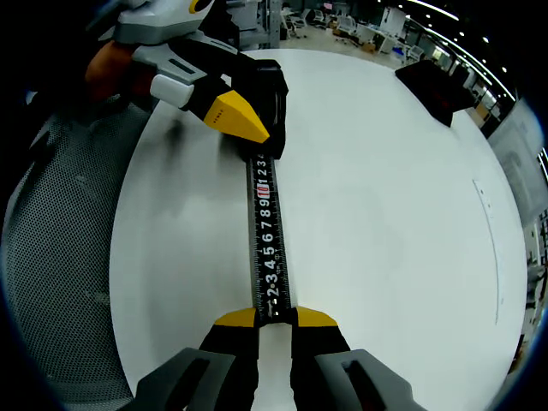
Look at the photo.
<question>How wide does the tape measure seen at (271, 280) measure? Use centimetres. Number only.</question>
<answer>2.3</answer>
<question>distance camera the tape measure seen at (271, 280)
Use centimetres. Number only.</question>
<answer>11.1</answer>
